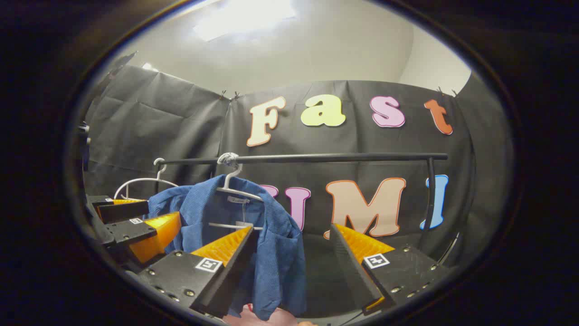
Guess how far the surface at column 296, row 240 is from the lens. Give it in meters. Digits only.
0.346
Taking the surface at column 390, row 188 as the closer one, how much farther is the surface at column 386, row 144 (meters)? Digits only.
0.083
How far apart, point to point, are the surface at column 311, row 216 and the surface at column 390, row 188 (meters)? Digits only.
0.372
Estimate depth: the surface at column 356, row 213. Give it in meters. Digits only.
0.528
